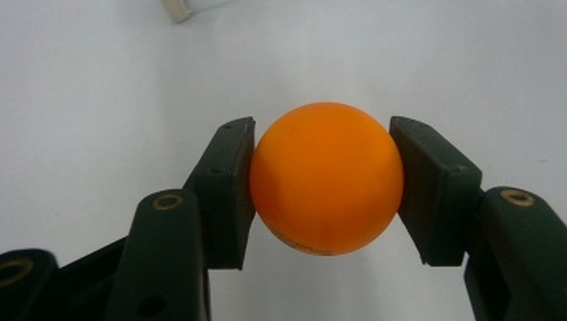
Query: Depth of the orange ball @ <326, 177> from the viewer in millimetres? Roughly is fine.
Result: 84 mm
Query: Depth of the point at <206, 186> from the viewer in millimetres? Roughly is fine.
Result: 78 mm
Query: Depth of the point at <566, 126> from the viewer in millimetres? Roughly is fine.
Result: 158 mm
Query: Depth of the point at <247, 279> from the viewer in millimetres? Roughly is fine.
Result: 178 mm
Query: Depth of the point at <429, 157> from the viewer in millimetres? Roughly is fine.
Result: 80 mm
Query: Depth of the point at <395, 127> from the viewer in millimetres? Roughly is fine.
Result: 100 mm
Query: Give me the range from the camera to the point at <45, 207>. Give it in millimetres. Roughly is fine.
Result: 199 mm
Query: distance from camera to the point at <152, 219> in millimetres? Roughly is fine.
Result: 69 mm
